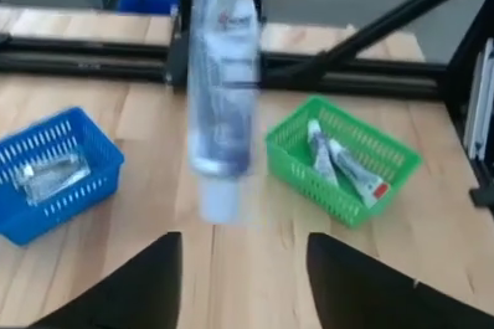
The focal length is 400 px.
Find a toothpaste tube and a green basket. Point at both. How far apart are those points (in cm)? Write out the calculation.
Toothpaste tube: pixel (371, 186), depth ≈ 46.7 cm
Green basket: pixel (382, 154), depth ≈ 48.5 cm
Gap in the image plane ≈ 4.4 cm
Depth gap = 48.5 - 46.7 = 1.8 cm
Total distance = √(gap in the image plane² + depth gap²) = √(4.4² + 1.8²) = 4.8 cm
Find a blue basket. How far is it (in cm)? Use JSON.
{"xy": [15, 219], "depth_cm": 39.3}
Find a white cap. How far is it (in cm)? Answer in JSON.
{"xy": [220, 190], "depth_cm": 15.4}
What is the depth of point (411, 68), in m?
0.618
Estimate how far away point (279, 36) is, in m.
0.686
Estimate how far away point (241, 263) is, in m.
0.429
